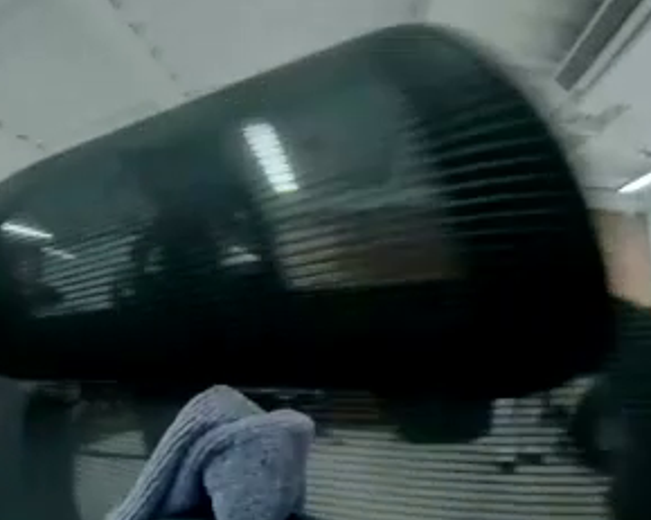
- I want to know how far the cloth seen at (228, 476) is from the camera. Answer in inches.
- 3.0 in
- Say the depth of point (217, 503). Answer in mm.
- 74 mm
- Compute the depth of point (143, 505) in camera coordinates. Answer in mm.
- 72 mm
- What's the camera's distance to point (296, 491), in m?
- 0.082 m
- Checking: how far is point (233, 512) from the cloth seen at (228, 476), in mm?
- 11 mm
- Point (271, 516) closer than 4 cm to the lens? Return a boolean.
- false
